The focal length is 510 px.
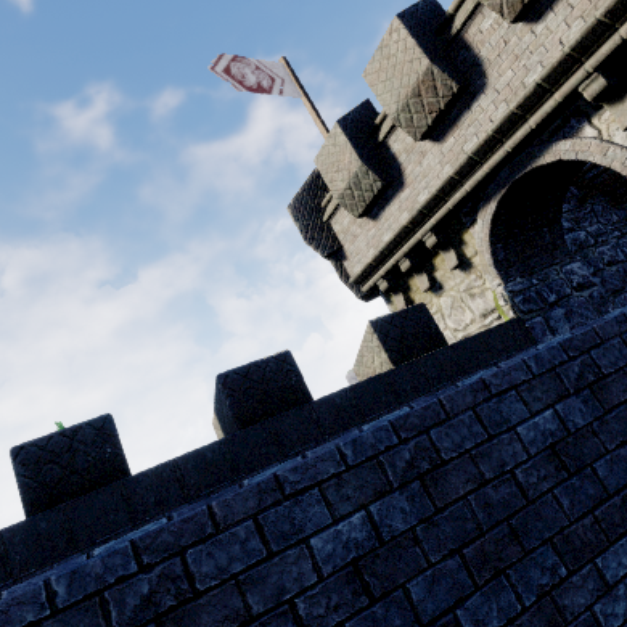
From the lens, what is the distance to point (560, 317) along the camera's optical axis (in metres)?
10.2

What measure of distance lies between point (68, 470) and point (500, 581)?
5.34m

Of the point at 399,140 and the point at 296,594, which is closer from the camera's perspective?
the point at 296,594

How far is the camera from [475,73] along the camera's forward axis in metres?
8.70

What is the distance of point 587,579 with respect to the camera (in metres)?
3.87

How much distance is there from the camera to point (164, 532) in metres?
2.93

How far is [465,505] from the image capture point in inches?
147

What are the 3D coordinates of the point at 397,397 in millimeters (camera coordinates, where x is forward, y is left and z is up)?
(8221, -1233, -1260)

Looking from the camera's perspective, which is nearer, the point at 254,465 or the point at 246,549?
the point at 246,549

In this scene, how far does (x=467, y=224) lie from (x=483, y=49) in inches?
125

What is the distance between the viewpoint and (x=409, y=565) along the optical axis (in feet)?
11.2

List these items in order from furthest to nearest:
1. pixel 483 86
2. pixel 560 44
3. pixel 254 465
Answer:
pixel 483 86
pixel 560 44
pixel 254 465

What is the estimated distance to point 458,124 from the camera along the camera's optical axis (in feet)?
30.4

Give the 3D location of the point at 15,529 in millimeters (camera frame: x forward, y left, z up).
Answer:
(5576, 3383, -2433)

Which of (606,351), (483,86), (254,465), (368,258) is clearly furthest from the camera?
(368,258)

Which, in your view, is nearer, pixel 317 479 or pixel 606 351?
pixel 317 479

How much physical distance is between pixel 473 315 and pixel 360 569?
8354mm

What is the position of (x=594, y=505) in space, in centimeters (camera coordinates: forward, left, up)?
(415, -200, -138)

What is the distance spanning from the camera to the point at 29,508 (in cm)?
623

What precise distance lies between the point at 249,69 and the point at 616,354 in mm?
11857

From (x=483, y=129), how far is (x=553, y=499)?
6672mm

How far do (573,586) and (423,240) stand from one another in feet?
25.9

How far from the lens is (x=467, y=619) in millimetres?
3425
